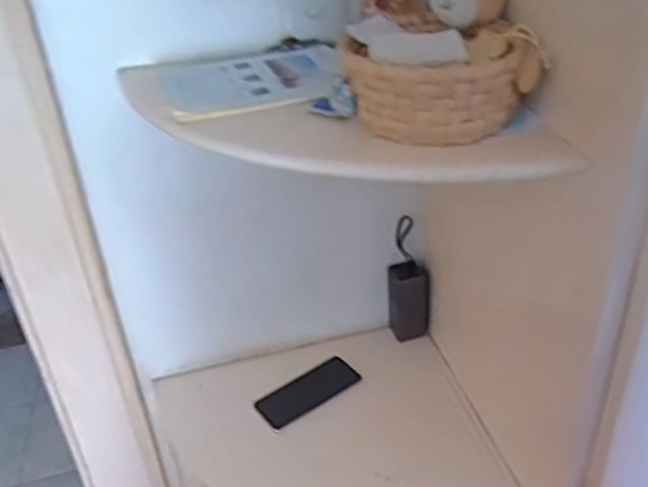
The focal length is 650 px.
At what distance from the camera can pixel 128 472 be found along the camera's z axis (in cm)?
111.7

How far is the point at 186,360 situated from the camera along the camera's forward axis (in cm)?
107.0

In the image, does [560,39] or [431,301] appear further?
[431,301]

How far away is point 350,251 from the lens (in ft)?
3.38

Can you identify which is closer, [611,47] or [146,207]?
[611,47]

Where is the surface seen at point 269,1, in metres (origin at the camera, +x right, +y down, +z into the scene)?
(-0.065, -0.298, 0.816)

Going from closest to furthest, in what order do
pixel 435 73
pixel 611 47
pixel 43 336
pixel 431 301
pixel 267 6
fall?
pixel 435 73, pixel 611 47, pixel 267 6, pixel 43 336, pixel 431 301

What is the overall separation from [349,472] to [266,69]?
1.715 feet

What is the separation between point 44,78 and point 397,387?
0.63m

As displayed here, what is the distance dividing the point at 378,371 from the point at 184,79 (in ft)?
1.76

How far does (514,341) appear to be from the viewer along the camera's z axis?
1110mm

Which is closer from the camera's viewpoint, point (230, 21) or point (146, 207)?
point (230, 21)

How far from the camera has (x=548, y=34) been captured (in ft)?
2.32

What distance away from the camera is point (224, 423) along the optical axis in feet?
3.12

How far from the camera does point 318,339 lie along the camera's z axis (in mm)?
1100

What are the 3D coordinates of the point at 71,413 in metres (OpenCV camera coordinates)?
(-0.371, 0.253, 1.034)

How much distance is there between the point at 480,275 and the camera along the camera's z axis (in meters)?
1.05

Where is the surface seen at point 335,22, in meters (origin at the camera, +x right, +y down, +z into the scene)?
(0.016, -0.270, 0.803)

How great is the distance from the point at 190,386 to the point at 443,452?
0.39 meters

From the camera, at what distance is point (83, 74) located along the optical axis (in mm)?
863

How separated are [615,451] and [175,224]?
26.14 inches

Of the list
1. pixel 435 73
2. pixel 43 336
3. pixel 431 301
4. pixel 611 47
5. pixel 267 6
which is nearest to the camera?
pixel 435 73

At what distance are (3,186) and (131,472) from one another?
0.53 meters
